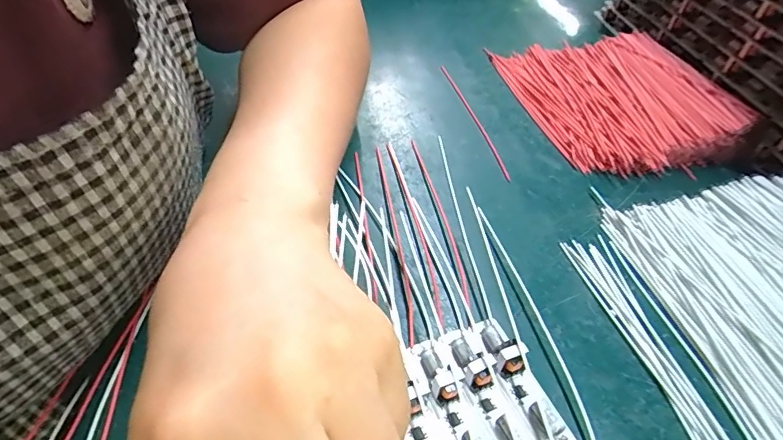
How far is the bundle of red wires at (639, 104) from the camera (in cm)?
33.8
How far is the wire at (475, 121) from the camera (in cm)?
33.0
